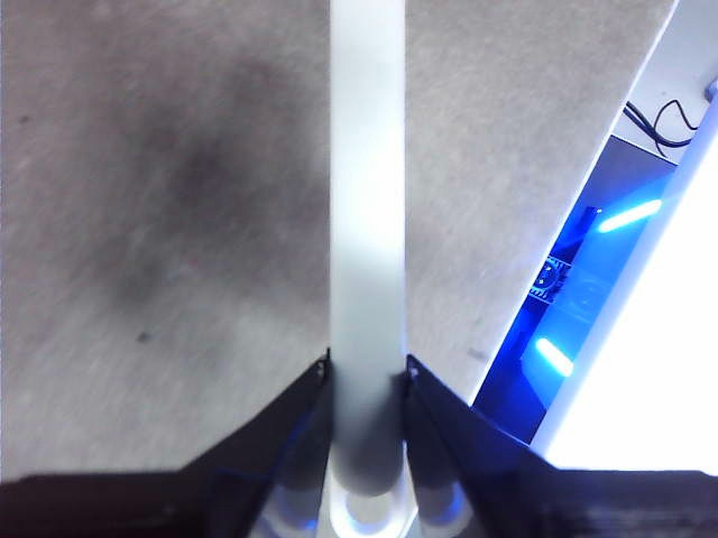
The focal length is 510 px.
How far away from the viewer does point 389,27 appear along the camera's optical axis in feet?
0.360

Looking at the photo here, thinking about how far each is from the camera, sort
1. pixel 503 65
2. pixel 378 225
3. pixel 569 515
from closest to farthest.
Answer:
pixel 569 515
pixel 378 225
pixel 503 65

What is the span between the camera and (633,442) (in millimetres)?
237

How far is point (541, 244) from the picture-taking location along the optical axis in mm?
231

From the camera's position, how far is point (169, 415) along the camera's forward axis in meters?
0.244

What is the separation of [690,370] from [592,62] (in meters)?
0.147

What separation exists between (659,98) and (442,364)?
3.196ft

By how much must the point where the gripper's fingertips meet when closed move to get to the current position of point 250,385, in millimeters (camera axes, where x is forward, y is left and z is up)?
(109, 55, -28)

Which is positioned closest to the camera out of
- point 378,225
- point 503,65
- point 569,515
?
point 569,515

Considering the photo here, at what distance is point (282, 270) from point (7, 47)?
0.577 feet

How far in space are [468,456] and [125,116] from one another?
9.17 inches

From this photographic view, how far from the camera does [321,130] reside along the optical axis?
238 mm

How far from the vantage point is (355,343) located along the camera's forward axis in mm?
114

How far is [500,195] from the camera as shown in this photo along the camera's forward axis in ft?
0.762

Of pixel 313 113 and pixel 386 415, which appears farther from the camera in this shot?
pixel 313 113

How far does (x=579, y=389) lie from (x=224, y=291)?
0.566ft

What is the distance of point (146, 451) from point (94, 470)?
0.028 m

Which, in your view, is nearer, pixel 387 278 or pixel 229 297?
pixel 387 278

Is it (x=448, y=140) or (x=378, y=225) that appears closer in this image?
(x=378, y=225)

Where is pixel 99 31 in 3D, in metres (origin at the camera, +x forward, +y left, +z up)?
(0.245, 0.129, 0.114)

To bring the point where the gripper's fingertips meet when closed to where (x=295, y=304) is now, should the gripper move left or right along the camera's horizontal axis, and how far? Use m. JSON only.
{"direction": "left", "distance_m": 0.034}

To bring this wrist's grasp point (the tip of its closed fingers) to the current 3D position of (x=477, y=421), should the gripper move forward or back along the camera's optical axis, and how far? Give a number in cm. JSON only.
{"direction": "back", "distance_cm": 3.8}

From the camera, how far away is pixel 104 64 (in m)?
0.245

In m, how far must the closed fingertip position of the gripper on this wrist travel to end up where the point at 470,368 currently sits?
0.113

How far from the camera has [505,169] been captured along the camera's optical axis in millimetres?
232

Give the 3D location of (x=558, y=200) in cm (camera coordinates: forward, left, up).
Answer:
(23.1, -8.6, 3.2)

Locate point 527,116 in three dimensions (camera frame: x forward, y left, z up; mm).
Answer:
(231, -72, 70)
